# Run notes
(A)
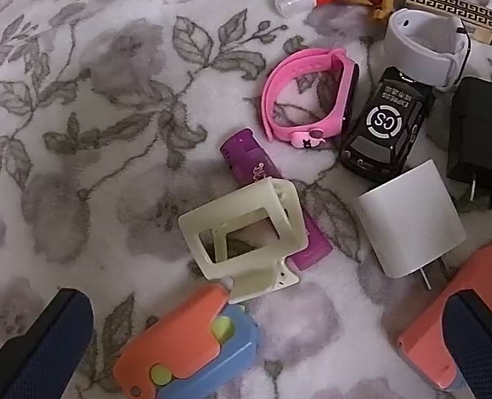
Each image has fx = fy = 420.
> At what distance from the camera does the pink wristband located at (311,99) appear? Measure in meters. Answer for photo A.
I'd estimate 0.233 m.
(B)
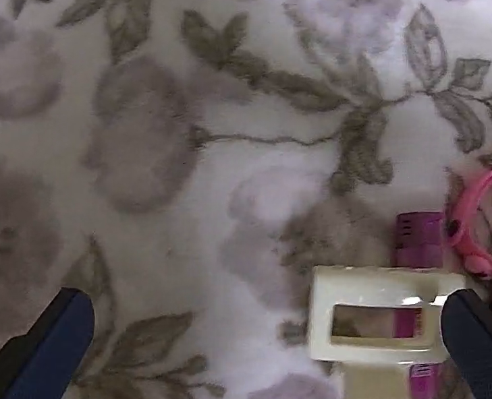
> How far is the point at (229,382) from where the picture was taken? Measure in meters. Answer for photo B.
Its depth is about 0.146 m.
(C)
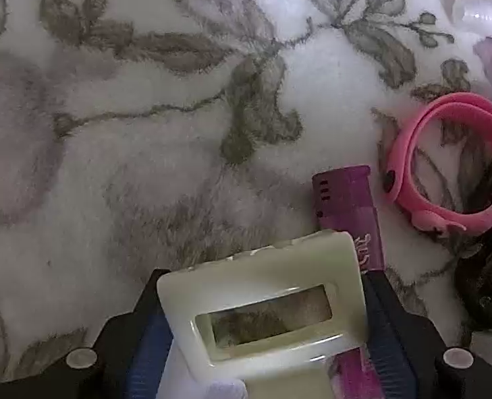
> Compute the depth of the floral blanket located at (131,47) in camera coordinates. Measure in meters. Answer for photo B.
The floral blanket located at (131,47) sits about 0.163 m away.
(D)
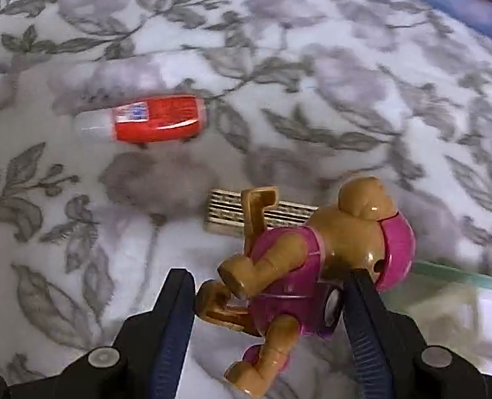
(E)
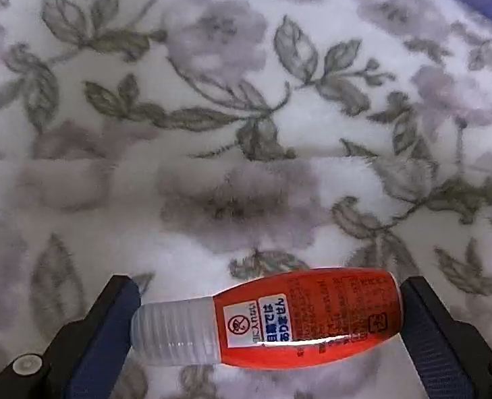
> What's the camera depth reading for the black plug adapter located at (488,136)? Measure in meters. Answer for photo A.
0.180 m or so.
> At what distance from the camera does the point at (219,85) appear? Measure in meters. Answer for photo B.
That's 0.166 m.
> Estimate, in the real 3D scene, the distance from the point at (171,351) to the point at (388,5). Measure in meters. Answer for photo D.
~0.368 m
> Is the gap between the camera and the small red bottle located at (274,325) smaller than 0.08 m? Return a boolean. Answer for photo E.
False
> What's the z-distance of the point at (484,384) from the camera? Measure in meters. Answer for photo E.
Approximately 0.062 m.
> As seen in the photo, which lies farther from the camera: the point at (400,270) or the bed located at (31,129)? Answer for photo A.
The bed located at (31,129) sits farther back.
